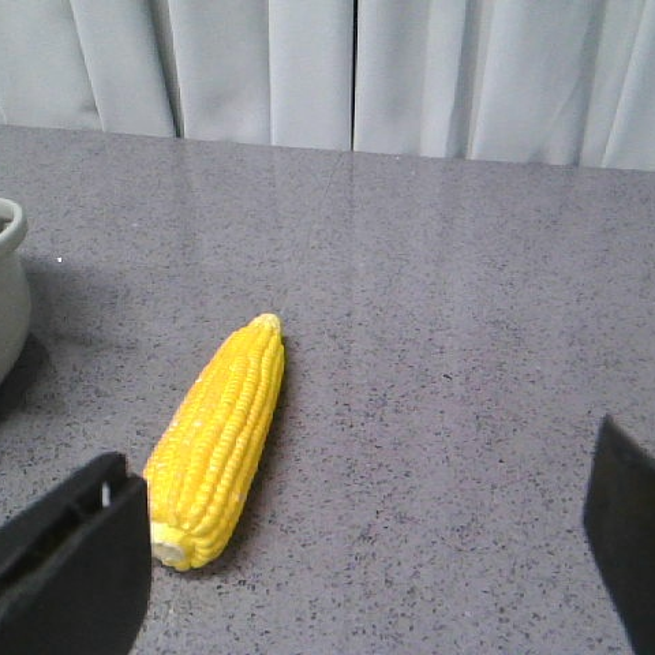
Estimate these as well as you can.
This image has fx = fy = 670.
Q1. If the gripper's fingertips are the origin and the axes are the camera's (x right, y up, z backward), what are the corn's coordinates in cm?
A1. -7.3, -4.1, -20.0

